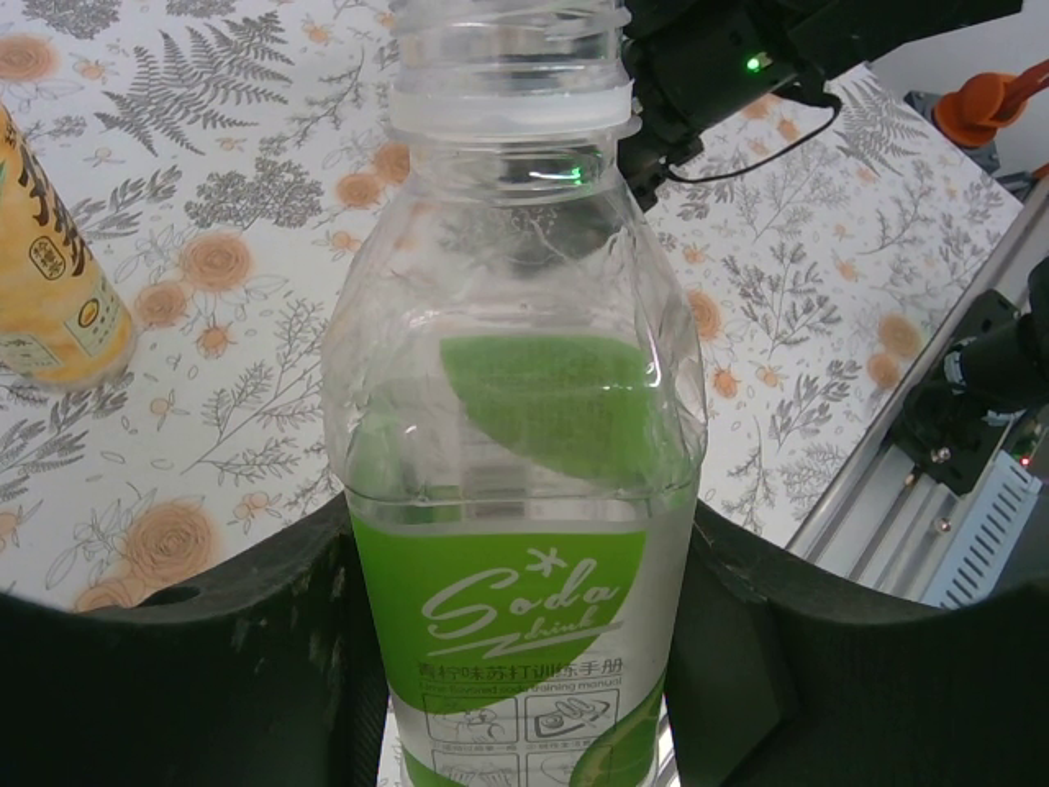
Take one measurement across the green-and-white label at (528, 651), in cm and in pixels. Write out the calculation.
True size ~ 4.9 cm
Edge pixels: (384, 659), (667, 645)
Size in pixels = sqrt((667 - 384)**2 + (659 - 645)**2) = 283 px
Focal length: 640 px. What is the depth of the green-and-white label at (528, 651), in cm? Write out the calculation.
Distance = focal length * true size / size in pixels = 640 * 4.9 / 283 = 11.1 cm
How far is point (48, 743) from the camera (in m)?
0.043
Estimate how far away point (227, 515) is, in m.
0.344
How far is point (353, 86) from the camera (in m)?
0.473
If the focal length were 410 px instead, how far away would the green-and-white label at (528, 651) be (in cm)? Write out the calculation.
Distance = focal length * true size / size in pixels = 410 * 4.9 / 283 = 7.1 cm
